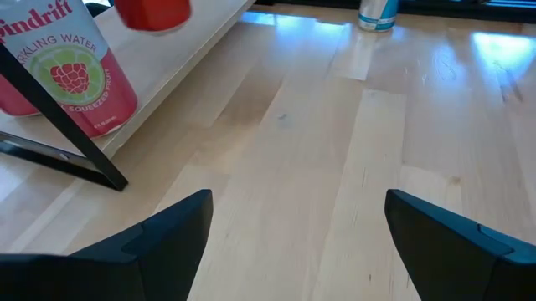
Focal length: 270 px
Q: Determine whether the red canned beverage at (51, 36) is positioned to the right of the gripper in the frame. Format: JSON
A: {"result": false}
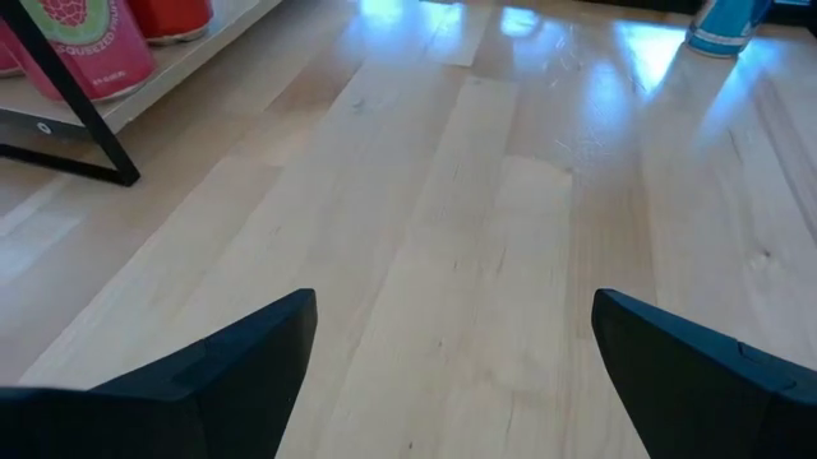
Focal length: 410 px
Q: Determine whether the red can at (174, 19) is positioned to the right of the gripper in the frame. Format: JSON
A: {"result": false}
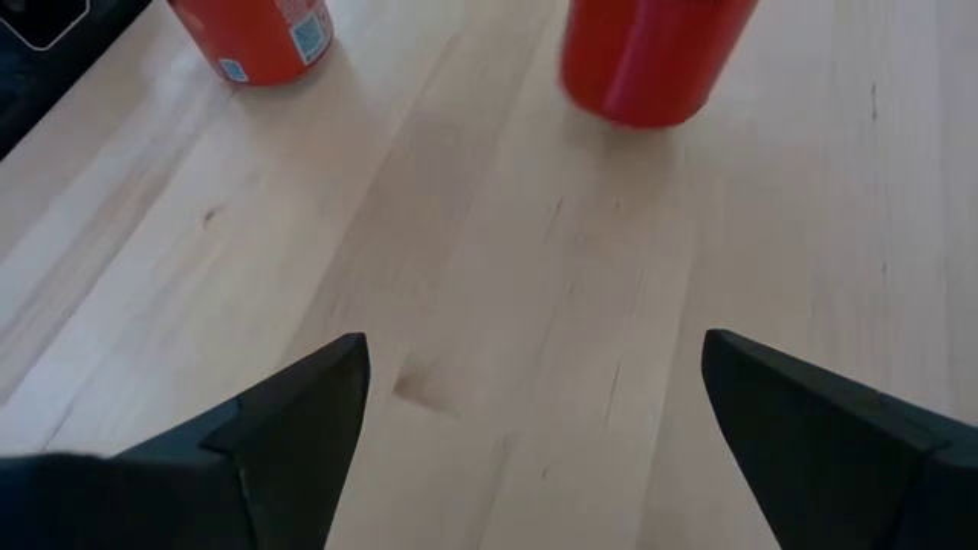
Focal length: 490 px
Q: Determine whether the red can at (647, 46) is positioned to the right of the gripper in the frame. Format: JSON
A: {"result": true}
